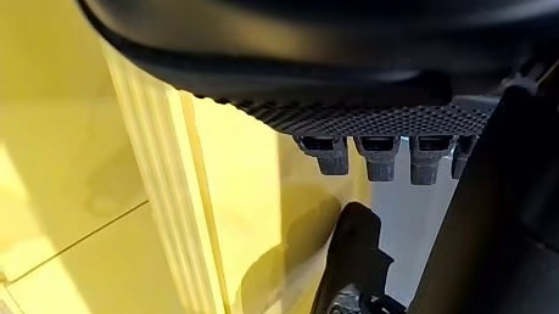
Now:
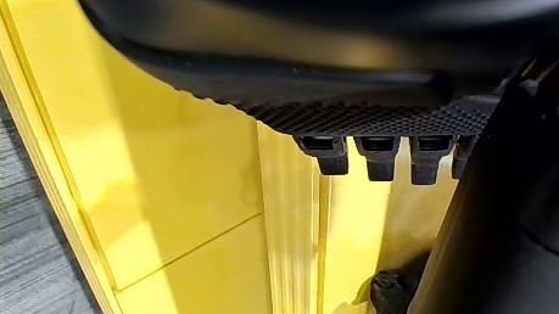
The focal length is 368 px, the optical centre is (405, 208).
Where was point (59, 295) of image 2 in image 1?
out of view
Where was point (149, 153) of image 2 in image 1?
[20, 128]
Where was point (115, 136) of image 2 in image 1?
out of view
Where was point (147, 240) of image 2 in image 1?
[35, 226]
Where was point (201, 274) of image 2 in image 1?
[107, 261]
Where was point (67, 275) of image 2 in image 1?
out of view
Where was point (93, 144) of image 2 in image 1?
out of view
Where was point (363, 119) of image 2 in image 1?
on the gripper
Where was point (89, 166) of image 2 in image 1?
out of view
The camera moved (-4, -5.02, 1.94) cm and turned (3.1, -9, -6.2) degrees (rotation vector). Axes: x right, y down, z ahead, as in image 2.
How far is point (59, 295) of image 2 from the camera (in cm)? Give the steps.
Match in image 1: out of view, so can't triangulate
Estimated depth ≈ 69.1 cm
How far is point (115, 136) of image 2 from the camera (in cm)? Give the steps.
Match in image 1: out of view, so can't triangulate
Estimated depth ≈ 53.2 cm
